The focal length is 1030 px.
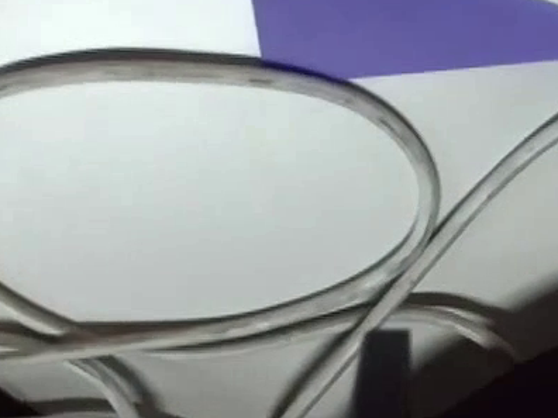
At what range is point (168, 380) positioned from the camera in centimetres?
52.4

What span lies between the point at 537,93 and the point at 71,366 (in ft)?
0.834

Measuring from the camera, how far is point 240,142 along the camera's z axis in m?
0.465

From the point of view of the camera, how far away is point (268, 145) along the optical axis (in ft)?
1.525

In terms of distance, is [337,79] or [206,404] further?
[206,404]

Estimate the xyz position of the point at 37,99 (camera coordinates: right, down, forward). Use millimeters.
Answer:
(-99, -46, 462)

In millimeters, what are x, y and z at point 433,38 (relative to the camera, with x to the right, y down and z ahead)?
(65, -72, 436)

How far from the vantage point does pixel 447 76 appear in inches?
17.50

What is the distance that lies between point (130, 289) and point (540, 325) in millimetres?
198

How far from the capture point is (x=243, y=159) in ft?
1.537

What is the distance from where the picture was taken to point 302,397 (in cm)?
52.0

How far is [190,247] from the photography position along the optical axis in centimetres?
49.0

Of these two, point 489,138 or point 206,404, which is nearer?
point 489,138

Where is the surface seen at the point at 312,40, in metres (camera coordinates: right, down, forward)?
(0.015, -0.071, 0.441)

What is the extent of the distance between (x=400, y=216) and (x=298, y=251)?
5.1 cm

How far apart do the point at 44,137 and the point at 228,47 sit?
90 mm

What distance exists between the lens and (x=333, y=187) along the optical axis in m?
0.472

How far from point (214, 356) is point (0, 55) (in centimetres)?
16.9

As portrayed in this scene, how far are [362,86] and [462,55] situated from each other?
4.5 centimetres

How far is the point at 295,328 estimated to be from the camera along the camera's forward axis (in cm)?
50.6
